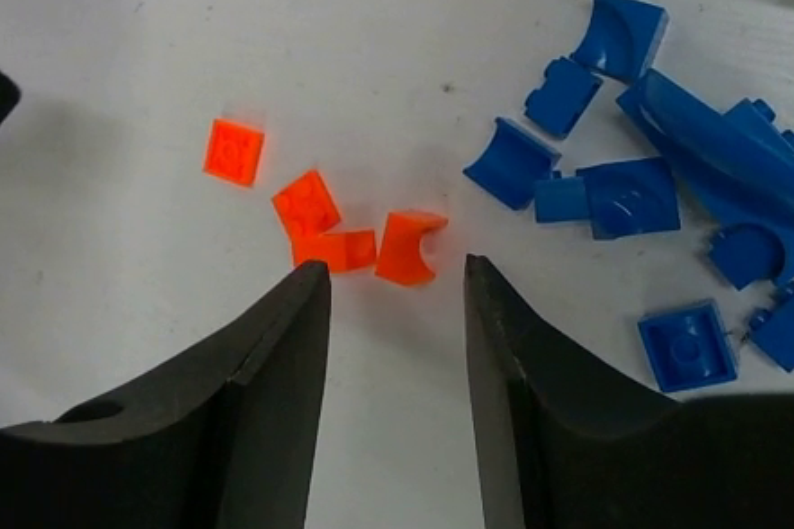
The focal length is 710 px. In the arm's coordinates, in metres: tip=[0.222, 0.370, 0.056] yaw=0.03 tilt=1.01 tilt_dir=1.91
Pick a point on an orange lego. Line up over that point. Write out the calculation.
Orange lego: pixel (404, 267)
Where the gripper would land: (455, 265)
Gap right in the picture ≈ -0.012 m
Gap up in the picture ≈ 0.000 m
Picture right, in the arm's axes = (cos(yaw), sin(yaw)) = (cos(0.03), sin(0.03)) = (1.000, 0.030)
Picture up, in the arm's axes = (-sin(yaw), cos(yaw)) = (-0.030, 1.000)
Move = gap right * picture right + gap up * picture up = -0.012 * (1.000, 0.030) + 0.000 * (-0.030, 1.000) = (-0.012, 0.000) m
Goal = tip + move = (0.222, 0.370) + (-0.012, 0.000) = (0.210, 0.370) m
Length of the move = sqrt((-0.012)^2 + 0.000^2) = 0.012 m
Lined up already (within 0.02 m)? 0.012 < 0.02, so yes
